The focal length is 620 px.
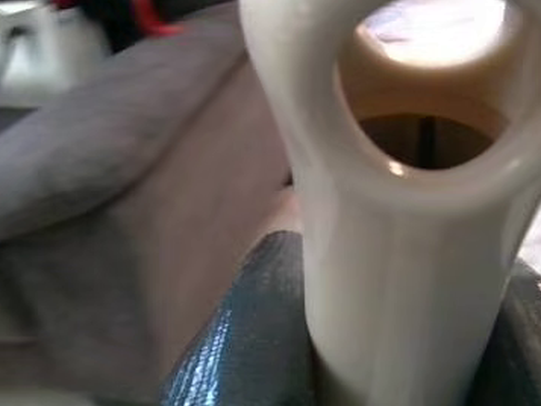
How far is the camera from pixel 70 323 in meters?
0.93

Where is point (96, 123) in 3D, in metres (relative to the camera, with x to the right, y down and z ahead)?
(-0.229, -0.106, 0.850)

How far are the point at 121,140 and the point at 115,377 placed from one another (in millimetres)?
378

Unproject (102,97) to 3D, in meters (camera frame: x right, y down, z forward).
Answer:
(-0.231, -0.147, 0.889)

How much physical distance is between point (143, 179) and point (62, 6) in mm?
391

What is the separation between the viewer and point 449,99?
0.06 meters

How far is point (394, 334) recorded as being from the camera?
0.200ft

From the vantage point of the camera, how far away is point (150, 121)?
871 millimetres

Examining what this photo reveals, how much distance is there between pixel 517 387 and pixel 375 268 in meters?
0.02

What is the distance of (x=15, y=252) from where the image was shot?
880 millimetres

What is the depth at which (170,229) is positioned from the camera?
2.969ft

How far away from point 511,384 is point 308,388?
0.069 feet

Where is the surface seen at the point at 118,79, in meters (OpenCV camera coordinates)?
(-0.216, -0.178, 0.920)

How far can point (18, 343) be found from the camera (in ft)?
3.19

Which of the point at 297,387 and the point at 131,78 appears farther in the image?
the point at 131,78

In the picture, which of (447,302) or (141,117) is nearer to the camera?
(447,302)

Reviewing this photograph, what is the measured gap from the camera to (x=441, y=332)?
61mm

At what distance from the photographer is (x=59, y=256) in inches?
34.30

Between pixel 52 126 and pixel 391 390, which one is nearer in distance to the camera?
pixel 391 390

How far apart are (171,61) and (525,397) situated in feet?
3.11
